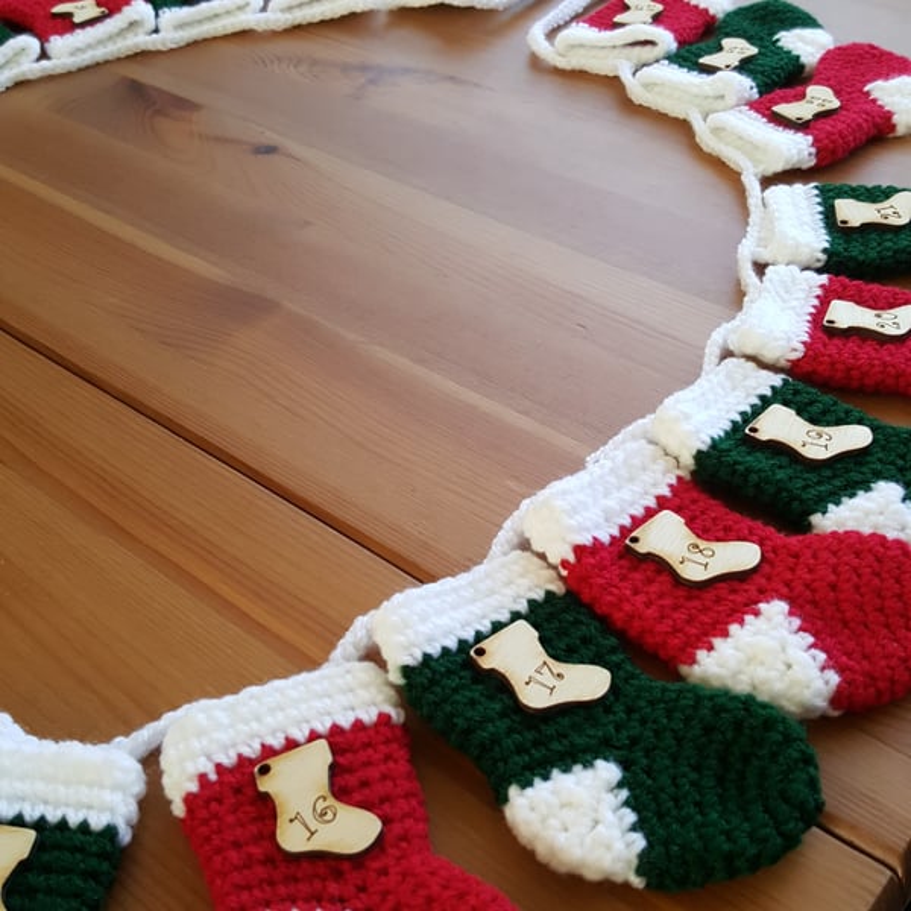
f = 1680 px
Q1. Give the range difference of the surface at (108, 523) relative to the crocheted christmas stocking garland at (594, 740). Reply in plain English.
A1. It's 0.057 m deeper.

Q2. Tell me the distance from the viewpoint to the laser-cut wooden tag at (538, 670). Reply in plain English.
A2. Close to 0.376 m.

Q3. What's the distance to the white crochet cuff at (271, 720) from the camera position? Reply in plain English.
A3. 0.372 m, roughly.

